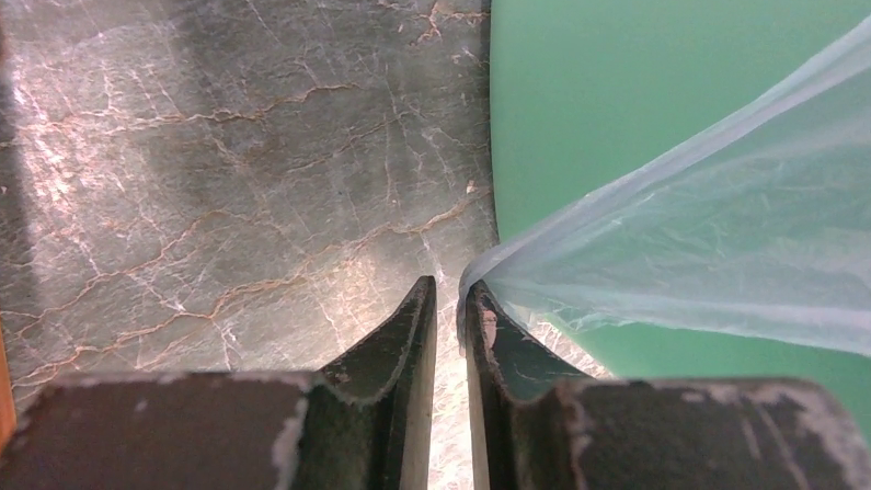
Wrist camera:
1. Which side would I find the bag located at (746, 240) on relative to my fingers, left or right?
right
